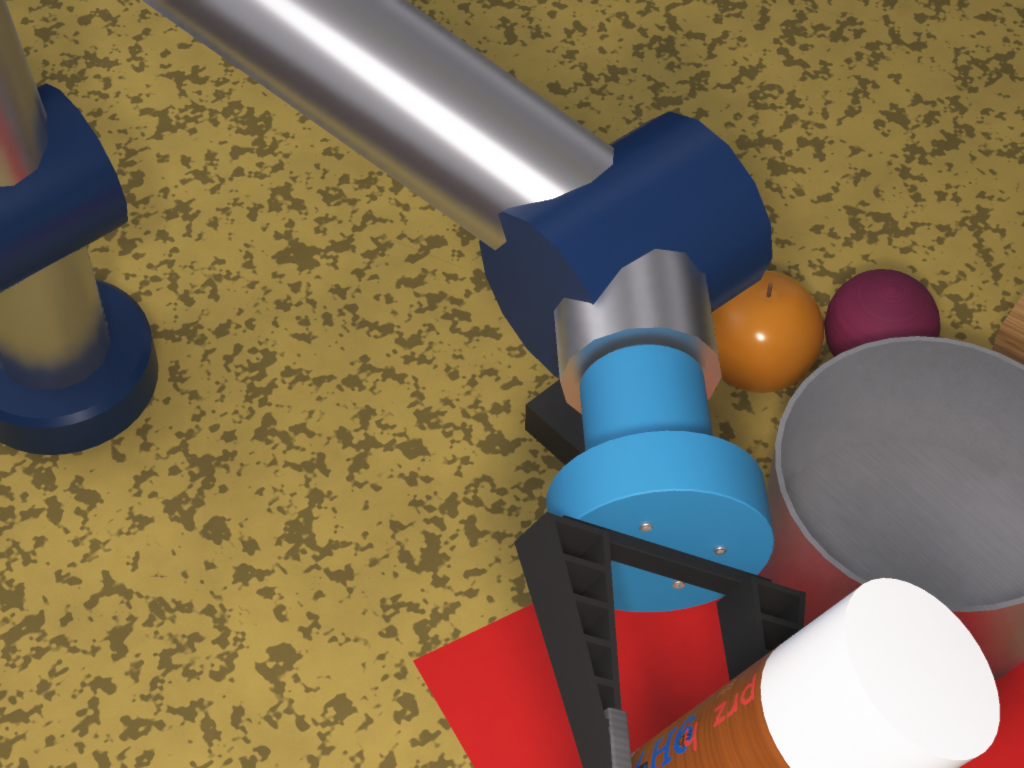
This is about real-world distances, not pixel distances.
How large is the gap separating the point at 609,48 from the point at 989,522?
0.432 metres

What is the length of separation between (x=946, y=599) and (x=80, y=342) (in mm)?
498

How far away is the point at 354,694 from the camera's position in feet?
3.226

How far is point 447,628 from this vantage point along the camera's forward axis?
3.305 feet

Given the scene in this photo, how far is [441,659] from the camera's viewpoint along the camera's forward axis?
99.6cm

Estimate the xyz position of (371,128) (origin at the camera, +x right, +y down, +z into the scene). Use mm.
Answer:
(-58, -105, 764)

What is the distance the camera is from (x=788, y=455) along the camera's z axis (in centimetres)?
102.8

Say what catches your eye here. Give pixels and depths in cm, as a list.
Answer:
- ball [879, 310]: 106.0 cm

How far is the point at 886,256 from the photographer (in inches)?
45.92

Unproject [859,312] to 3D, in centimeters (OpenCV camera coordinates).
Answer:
(19.8, -4.1, 106.4)

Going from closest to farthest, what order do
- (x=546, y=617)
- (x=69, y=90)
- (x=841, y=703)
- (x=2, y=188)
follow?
1. (x=841, y=703)
2. (x=546, y=617)
3. (x=2, y=188)
4. (x=69, y=90)

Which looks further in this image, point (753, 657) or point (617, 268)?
point (617, 268)

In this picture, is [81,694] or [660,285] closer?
[660,285]

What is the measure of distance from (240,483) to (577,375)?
36.8 centimetres

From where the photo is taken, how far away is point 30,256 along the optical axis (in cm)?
94.8

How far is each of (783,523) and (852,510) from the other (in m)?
0.107

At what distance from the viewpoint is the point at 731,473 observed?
0.679m

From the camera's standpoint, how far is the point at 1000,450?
1.048 metres
